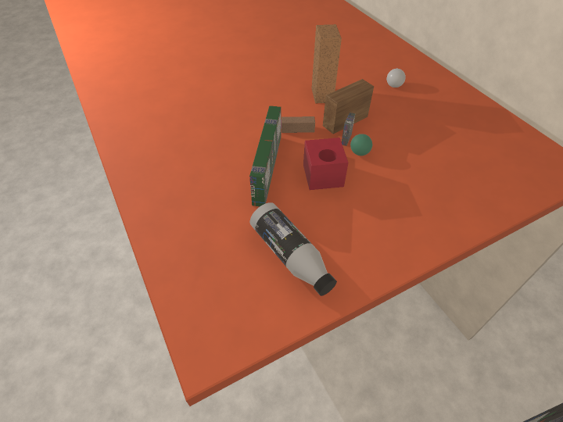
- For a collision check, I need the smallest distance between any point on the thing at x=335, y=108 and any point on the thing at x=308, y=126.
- 1.8 centimeters
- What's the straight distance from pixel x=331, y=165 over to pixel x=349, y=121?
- 12.9 centimeters
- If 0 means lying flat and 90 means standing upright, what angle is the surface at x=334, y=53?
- 90 deg
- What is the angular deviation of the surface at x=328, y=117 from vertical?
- 0 deg
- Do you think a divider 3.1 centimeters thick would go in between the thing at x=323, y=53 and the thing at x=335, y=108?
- yes
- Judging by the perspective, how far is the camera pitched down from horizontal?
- 50 deg
